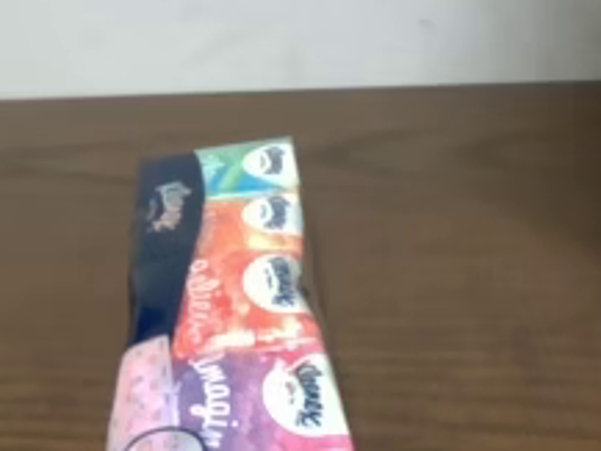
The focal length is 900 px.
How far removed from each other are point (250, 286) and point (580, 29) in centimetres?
36.7

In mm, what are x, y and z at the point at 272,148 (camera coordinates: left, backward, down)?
(12, -425, -36)

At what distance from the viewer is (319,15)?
59.9cm

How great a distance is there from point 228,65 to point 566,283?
307 millimetres

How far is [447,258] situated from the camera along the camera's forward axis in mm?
435

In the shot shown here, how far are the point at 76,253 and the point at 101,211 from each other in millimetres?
42

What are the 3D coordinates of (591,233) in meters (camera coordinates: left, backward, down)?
(-0.146, -0.444, 0.004)

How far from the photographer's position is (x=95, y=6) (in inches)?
24.02

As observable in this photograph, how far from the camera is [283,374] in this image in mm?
285

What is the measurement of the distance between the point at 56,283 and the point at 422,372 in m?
0.187

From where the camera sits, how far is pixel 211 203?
38.2 cm

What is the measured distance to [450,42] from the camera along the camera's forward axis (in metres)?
0.601

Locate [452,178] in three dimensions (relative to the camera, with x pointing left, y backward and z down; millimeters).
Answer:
(-86, -503, -26)

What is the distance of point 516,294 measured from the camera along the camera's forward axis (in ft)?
1.332

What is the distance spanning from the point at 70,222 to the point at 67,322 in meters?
0.092

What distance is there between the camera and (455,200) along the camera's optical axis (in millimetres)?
481

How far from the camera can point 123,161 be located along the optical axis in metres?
0.551

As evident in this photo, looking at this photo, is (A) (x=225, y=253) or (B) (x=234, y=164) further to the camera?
(B) (x=234, y=164)

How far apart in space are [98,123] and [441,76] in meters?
0.232

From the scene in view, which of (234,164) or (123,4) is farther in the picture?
(123,4)

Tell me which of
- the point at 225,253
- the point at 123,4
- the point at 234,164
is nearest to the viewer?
the point at 225,253

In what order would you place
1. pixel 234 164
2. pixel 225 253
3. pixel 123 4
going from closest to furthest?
pixel 225 253
pixel 234 164
pixel 123 4
